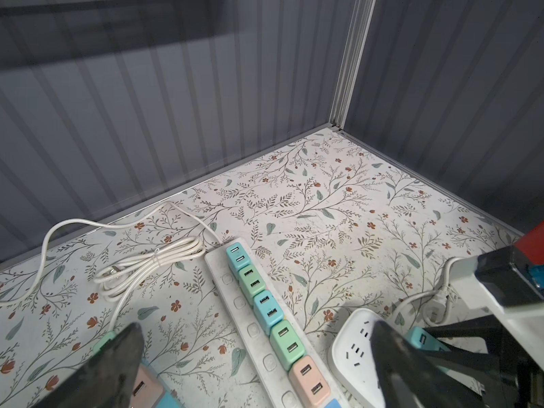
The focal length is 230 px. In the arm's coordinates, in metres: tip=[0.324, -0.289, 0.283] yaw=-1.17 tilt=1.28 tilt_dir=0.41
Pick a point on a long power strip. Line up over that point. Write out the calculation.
Long power strip: at (272, 374)
Spot straight below the gripper: below the image
Offset right in the image ≈ 0.016 m
Offset up in the image ≈ 0.039 m
Image right, in the arm's axes = (cos(yaw), sin(yaw)) = (cos(-1.17), sin(-1.17)) = (0.390, -0.921)
Image up, in the arm's axes = (-sin(yaw), cos(yaw)) = (0.921, 0.390)
Move = offset right × image right + offset up × image up = 0.016 × (0.390, -0.921) + 0.039 × (0.921, 0.390) = (0.042, 0.000) m
Goal = tip + move = (0.324, -0.289) + (0.042, 0.000) = (0.366, -0.289) m
Length of the move = √(0.042² + 0.000²) = 0.042 m
Lined up to begin with (within 0.02 m)? 0.042 ≥ 0.02, so no
